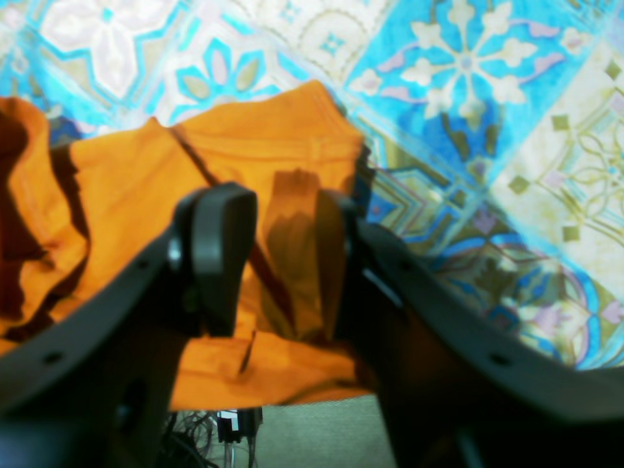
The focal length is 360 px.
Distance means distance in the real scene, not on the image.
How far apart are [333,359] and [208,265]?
0.114m

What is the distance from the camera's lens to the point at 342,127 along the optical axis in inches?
6.44

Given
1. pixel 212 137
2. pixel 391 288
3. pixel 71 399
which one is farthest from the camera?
pixel 212 137

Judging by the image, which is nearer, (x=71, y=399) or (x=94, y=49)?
(x=71, y=399)

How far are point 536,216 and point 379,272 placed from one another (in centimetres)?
13.7

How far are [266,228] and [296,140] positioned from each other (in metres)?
0.043

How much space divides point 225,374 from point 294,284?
0.199ft

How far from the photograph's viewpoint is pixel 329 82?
187mm

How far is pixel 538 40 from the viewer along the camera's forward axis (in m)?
0.182

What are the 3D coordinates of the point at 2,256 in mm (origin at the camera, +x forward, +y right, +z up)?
(172, -166, -12)

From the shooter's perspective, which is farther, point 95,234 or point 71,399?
point 95,234

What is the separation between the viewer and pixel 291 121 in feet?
0.547

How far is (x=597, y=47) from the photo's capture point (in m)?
0.181

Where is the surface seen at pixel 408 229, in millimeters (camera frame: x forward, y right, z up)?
(190, 49, 2)

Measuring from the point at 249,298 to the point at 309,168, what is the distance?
6.9 centimetres

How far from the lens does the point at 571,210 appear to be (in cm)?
18.5

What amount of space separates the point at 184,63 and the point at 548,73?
0.602ft

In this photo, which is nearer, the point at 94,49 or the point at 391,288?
the point at 391,288

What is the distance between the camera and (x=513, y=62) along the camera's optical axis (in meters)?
0.183

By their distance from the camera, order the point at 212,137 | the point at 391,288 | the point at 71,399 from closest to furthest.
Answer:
the point at 71,399, the point at 391,288, the point at 212,137

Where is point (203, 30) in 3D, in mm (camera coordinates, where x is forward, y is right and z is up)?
(189, -59, 111)

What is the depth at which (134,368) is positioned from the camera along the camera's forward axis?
69 millimetres

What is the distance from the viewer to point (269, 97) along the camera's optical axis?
17.1cm
